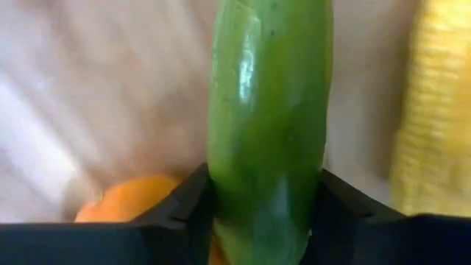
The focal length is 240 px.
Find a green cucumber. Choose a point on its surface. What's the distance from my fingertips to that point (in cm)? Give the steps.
Where the fingertips would meet: pixel (259, 176), depth ≈ 11.0 cm
Green cucumber: pixel (270, 82), depth ≈ 6.8 cm
Ahead = object depth - fingertip depth = 6.8 - 11.0 = -4.2 cm
Right of the fingertips ≈ -0.1 cm
Down from the fingertips ≈ -3.4 cm
Distance = sqrt(ahead^2 + right^2 + down^2) = sqrt((-4.2)^2 + (-0.1)^2 + (-3.4)^2) = 5.4 cm
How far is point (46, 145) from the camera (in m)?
0.12
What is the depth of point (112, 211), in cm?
11.2
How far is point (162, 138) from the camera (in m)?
0.12
